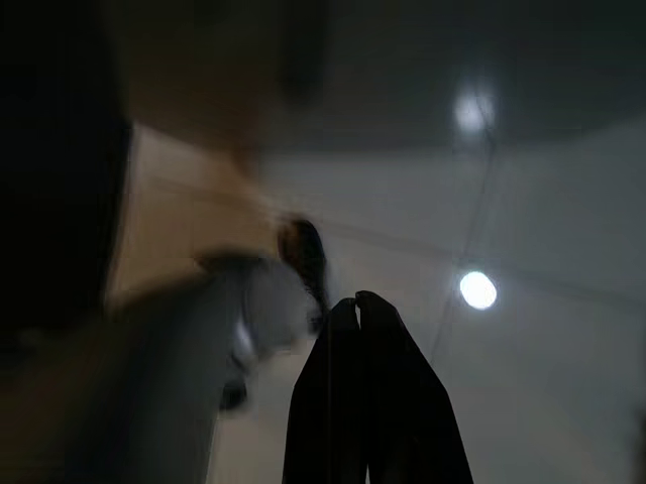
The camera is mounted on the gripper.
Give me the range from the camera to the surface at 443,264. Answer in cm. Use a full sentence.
The surface at 443,264 has a depth from the camera of 65.4 cm.
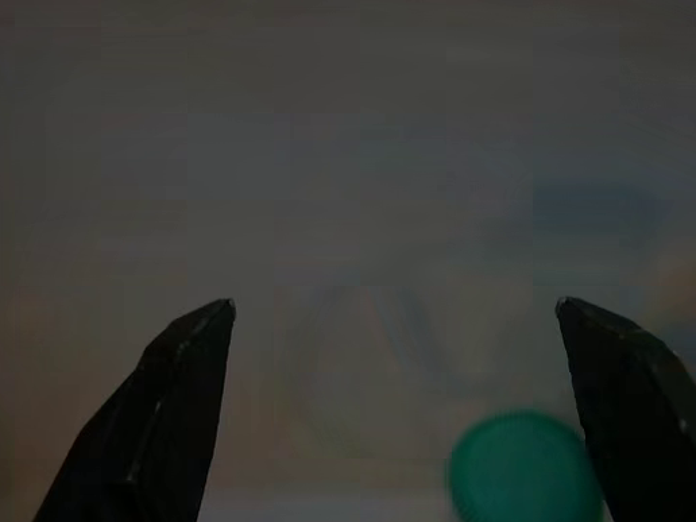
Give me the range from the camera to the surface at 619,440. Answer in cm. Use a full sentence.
The surface at 619,440 has a depth from the camera of 8.0 cm.
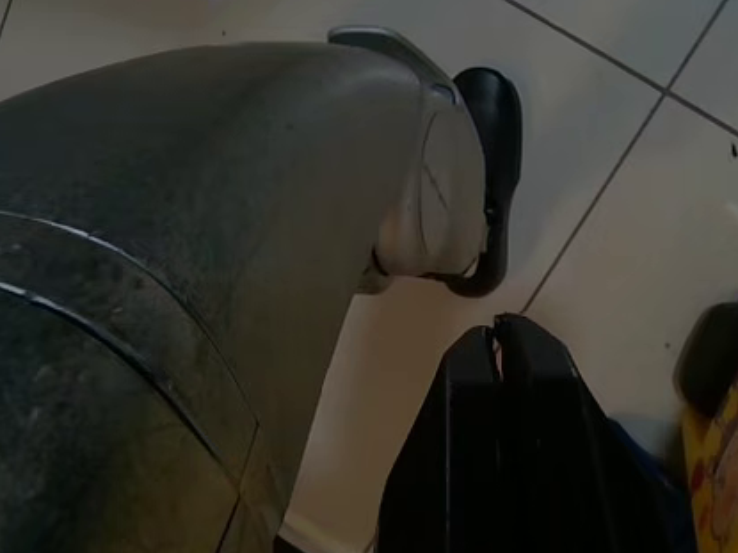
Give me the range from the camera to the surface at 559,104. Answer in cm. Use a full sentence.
The surface at 559,104 has a depth from the camera of 59.4 cm.
